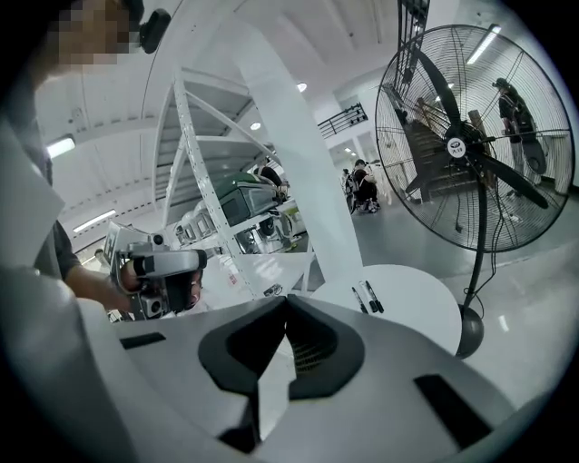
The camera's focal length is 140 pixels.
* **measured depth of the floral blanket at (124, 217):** floral blanket not visible
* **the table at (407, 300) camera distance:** 12.2in
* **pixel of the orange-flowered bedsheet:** orange-flowered bedsheet not visible
